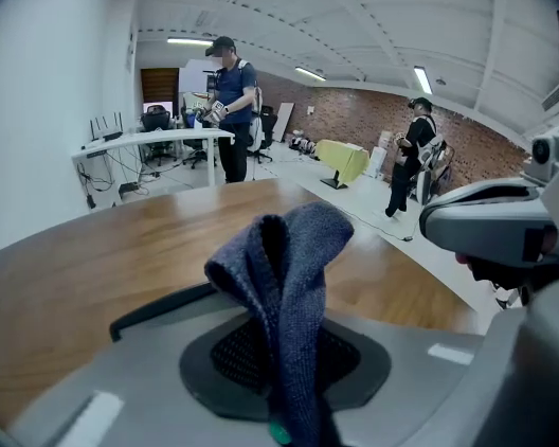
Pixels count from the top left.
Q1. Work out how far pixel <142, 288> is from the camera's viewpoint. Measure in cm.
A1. 14.4 cm.

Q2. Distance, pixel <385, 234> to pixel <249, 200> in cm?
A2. 199.1 cm.

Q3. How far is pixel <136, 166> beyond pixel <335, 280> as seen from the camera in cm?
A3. 150.1 cm.

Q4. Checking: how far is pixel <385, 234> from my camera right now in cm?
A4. 176.5 cm.

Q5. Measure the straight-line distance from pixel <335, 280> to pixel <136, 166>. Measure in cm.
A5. 267.3 cm.

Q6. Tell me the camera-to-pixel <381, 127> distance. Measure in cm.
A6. 366.5 cm.

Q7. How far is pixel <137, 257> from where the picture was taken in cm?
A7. 17.5 cm.

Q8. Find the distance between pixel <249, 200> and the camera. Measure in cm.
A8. 34.3 cm.

